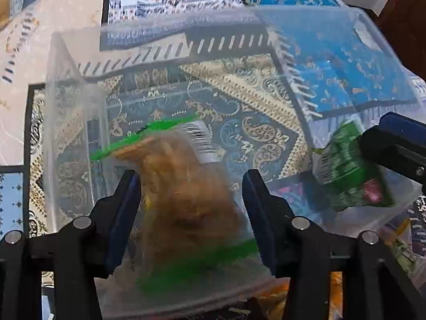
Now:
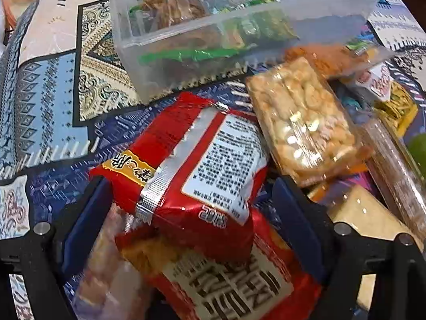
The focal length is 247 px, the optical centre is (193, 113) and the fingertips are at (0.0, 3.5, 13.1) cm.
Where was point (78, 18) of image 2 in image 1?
[27, 110]
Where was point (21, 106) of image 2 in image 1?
out of view
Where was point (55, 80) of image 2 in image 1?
[1, 216]
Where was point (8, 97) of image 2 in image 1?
out of view
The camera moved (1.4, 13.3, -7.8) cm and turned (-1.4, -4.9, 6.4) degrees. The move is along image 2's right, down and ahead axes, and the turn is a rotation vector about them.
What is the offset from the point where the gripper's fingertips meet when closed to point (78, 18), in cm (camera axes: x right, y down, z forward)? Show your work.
Same point in image 1: (27, 110)
Lens distortion: too large to triangulate
Depth by eye: about 28.2 cm
Right of the camera: about -15.1 cm
Down from the camera: about -12.4 cm
From the fingertips = (right, down, depth) - fingertips = (-15.1, -12.4, 28.2) - (0.0, 3.5, 13.1) = (-15.1, -15.9, 15.1) cm
Between the fingers? no
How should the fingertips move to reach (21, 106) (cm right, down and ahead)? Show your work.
Same point in image 1: out of view, so can't triangulate
Depth by eye: about 22.4 cm
Right of the camera: about -19.0 cm
Down from the camera: about -0.7 cm
From the fingertips = (right, down, depth) - fingertips = (-19.0, -0.7, 22.4) - (0.0, 3.5, 13.1) = (-19.0, -4.2, 9.3) cm
Between the fingers? no
